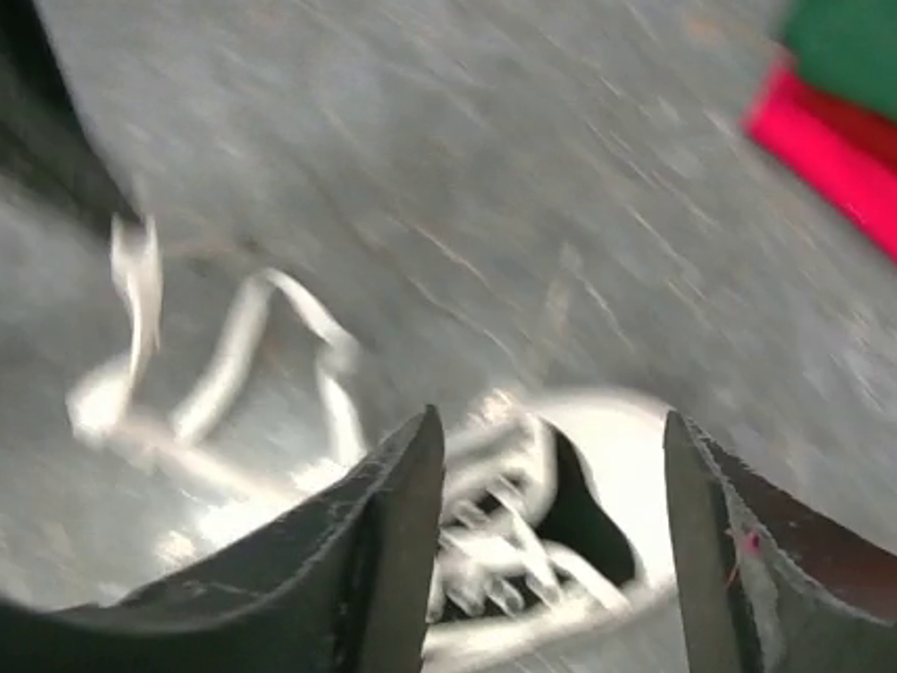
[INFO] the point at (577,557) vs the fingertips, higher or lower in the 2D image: lower
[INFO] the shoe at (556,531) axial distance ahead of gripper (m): 0.061
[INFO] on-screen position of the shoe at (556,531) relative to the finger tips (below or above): below
